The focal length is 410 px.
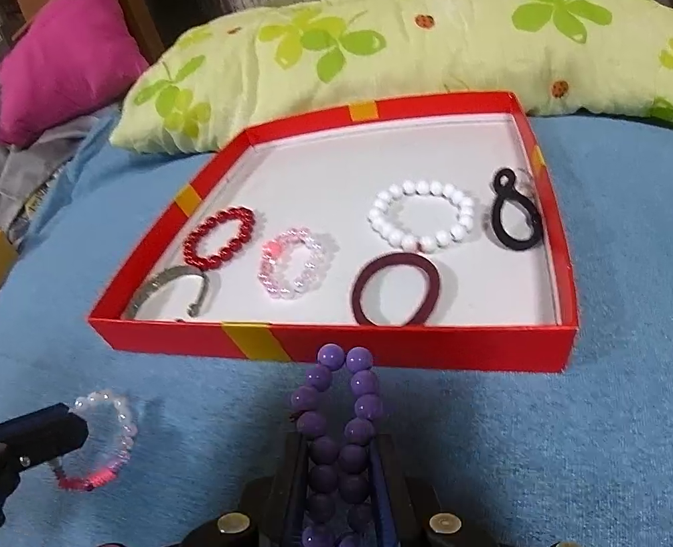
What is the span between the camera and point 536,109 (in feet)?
1.090

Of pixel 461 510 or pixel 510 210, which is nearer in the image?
pixel 461 510

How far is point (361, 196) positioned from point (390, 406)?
161mm

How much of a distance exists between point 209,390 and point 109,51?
2.656 ft

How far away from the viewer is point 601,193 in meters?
0.235

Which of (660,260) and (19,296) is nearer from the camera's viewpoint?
(660,260)

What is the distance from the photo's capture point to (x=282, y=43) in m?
0.399

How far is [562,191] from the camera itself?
0.244 m

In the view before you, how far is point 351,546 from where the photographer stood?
9.6cm

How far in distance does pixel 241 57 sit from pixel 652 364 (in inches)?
18.47

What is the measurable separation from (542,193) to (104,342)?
0.297m

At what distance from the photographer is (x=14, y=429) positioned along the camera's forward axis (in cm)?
13.0

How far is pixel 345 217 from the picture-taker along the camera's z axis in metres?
0.268

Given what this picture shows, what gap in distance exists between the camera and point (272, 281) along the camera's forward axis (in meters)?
0.235

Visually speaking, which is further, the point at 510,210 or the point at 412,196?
the point at 412,196

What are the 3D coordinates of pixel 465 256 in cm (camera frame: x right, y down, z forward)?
(6.9, -1.1, 21.3)

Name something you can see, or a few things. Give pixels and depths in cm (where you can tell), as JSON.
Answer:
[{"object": "red box", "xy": [461, 346], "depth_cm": 15.3}, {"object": "purple bead bracelet", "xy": [340, 435]}]

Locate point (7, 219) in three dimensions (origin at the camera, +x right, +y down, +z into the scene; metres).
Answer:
(-0.586, -0.126, 0.563)
